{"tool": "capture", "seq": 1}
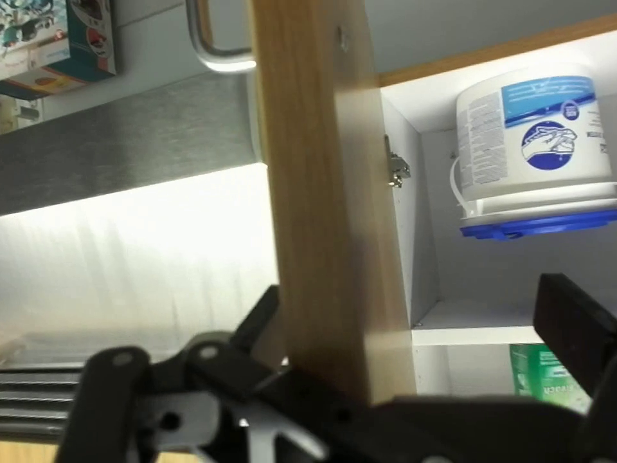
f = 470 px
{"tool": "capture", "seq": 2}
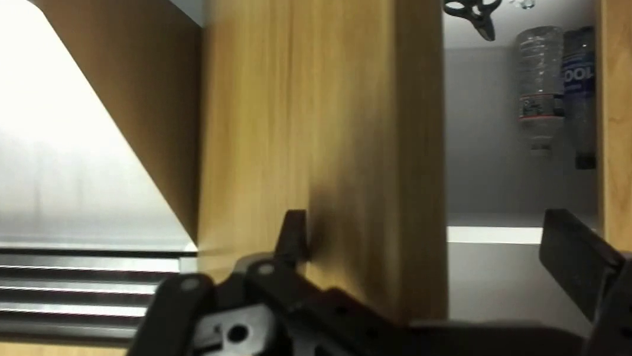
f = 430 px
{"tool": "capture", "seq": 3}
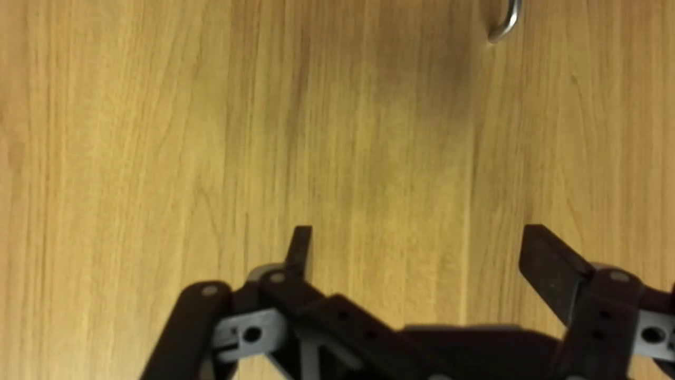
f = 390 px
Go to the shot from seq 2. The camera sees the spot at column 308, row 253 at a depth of 0.15m.
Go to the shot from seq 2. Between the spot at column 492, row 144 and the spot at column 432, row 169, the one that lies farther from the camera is the spot at column 492, row 144.
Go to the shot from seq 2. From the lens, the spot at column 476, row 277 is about 0.76m away.
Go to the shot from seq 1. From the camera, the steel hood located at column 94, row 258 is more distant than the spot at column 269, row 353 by 0.34m.
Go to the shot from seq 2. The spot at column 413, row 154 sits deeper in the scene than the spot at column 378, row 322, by 0.02m.
